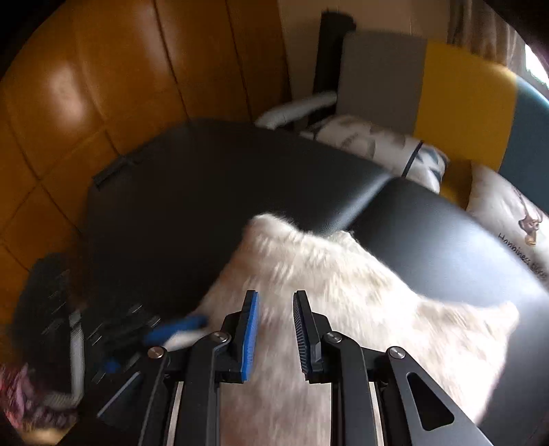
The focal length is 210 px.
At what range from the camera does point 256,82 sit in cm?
100.7

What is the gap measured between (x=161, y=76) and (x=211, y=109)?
34.9 cm

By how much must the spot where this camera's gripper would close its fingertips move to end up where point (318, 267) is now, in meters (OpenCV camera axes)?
(0.030, -0.017, 0.013)

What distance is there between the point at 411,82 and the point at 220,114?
3.111 feet

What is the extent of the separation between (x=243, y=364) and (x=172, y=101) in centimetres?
109.1

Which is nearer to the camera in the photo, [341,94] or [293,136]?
[293,136]

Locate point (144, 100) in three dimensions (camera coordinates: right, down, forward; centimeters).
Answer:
(-57.8, -62.3, 65.9)

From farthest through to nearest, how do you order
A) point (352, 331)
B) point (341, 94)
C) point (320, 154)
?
point (341, 94)
point (320, 154)
point (352, 331)

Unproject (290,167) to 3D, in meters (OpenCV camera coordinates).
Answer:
(0.022, -0.096, 0.272)

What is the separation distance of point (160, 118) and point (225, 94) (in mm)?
389

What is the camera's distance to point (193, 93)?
0.81m

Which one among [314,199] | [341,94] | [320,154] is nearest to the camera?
[314,199]

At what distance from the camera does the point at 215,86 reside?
86.4 cm

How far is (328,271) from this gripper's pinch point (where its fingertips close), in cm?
4.1

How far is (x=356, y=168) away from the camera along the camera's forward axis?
0.26 meters

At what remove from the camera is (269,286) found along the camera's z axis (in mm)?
136

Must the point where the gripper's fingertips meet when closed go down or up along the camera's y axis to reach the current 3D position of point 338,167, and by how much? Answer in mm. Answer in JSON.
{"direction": "up", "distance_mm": 133}

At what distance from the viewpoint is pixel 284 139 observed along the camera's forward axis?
333 mm

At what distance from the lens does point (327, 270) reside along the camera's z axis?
0.461ft

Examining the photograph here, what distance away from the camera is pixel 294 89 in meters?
1.14

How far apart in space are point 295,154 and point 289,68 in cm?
124.7

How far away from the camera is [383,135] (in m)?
0.50

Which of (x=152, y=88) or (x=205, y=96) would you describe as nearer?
(x=152, y=88)

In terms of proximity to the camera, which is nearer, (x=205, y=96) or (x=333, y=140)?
(x=333, y=140)

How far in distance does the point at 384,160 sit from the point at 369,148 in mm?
60

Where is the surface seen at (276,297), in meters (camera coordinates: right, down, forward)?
(0.002, 0.037, 0.130)

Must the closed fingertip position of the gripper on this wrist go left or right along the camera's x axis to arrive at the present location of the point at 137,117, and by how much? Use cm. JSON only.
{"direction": "left", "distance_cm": 61.5}
